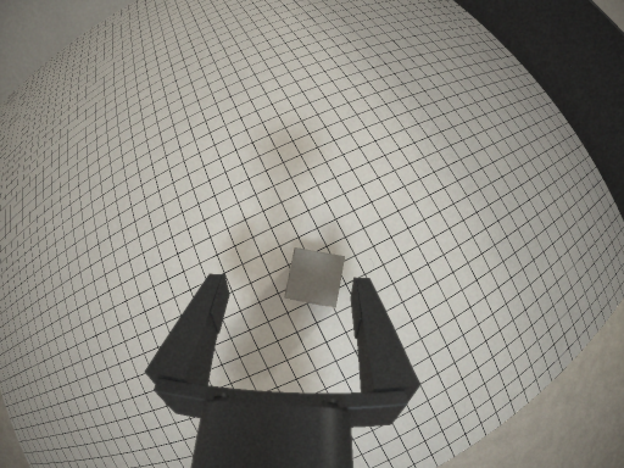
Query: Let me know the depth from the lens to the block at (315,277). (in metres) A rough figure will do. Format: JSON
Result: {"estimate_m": 0.25}
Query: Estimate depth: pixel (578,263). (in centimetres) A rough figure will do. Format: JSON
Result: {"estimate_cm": 28}
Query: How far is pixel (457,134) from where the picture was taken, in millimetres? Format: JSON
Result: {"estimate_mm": 329}
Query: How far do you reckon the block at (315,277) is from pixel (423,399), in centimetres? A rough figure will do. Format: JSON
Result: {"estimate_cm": 17}
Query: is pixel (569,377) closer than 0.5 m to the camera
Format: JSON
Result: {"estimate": false}
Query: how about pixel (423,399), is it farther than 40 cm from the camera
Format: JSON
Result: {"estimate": false}
